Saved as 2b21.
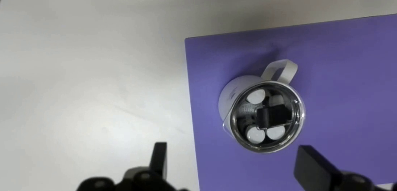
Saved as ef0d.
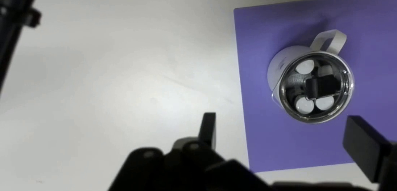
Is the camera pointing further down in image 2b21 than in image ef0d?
no
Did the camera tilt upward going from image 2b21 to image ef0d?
no
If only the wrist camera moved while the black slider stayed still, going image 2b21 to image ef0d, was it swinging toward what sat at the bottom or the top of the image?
the bottom
